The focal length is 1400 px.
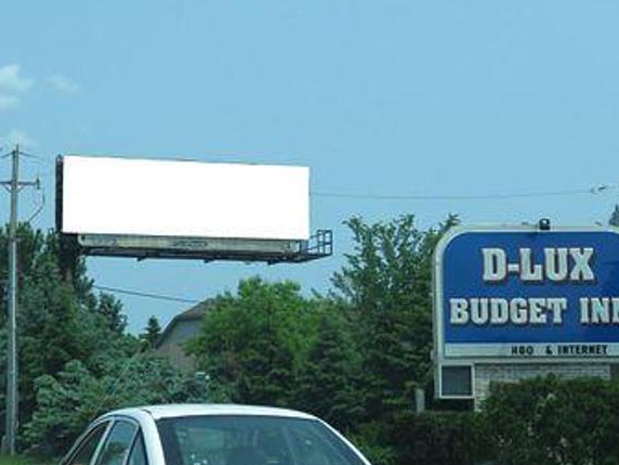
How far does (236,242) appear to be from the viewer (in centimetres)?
6089

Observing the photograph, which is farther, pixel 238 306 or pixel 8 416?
pixel 238 306

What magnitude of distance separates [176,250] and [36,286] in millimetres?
8323

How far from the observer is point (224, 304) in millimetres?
63681

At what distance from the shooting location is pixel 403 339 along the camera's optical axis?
47034 millimetres

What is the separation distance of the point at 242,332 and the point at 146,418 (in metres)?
51.9

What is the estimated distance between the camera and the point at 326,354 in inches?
1919

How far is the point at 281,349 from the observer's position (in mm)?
57359

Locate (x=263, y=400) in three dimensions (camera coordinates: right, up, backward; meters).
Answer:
(-1.75, -6.38, -53.28)

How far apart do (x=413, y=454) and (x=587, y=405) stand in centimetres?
378

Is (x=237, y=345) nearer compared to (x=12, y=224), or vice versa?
(x=12, y=224)

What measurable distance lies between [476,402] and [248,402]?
22.9 meters

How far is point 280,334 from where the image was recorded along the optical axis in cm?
6106

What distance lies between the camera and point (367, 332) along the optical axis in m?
48.8

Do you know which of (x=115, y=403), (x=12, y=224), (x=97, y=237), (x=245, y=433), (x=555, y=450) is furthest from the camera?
(x=97, y=237)

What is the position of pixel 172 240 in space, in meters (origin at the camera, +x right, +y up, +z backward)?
(-5.81, -0.32, -59.48)

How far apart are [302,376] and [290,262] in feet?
48.4

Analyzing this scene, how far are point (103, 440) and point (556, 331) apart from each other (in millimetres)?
22546

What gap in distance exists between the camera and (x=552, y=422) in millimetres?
29654

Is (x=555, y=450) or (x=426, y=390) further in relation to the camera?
(x=426, y=390)

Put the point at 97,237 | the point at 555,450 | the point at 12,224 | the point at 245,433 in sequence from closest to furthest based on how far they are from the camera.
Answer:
the point at 245,433 < the point at 555,450 < the point at 12,224 < the point at 97,237

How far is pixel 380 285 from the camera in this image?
62371 mm

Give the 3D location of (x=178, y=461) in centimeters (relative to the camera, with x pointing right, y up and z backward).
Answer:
(-86, -150, -913)
